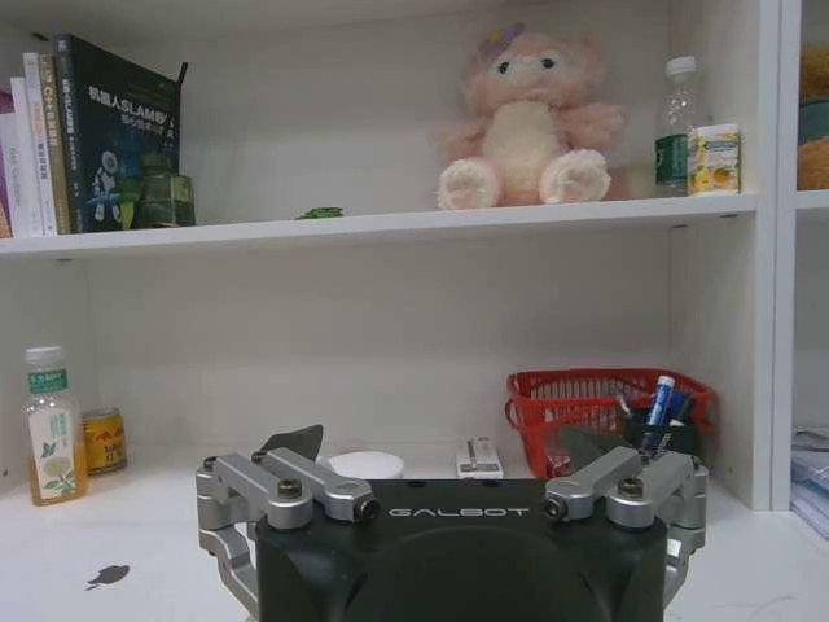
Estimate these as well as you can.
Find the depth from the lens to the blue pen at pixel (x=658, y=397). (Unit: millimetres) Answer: 584
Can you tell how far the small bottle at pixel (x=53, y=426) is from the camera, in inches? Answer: 25.9
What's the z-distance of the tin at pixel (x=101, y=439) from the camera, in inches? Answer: 29.2
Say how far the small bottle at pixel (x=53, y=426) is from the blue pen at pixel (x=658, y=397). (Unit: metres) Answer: 0.755
